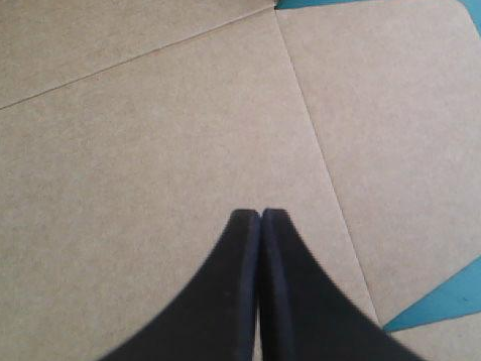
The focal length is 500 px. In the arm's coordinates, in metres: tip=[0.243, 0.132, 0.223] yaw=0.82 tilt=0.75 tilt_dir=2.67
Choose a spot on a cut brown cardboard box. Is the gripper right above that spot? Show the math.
Cut brown cardboard box: at (128, 96)
Where the gripper would land: (322, 271)
Offset right in the image ≈ -0.113 m
Offset up in the image ≈ 0.099 m
Image right, in the arm's axes = (cos(yaw), sin(yaw)) = (cos(0.82), sin(0.82)) = (0.682, 0.731)
Image up, in the arm's axes = (-sin(yaw), cos(yaw)) = (-0.731, 0.682)
Move = offset right × image right + offset up × image up = -0.113 × (0.682, 0.731) + 0.099 × (-0.731, 0.682) = (-0.149, -0.015) m
Target = tip + move = (0.243, 0.132) + (-0.149, -0.015) = (0.094, 0.117) m
Distance to move = √((-0.149)² + (-0.015)²) = 0.150 m
Lined up (within 0.02 m)? 0.150 ≥ 0.02, so no
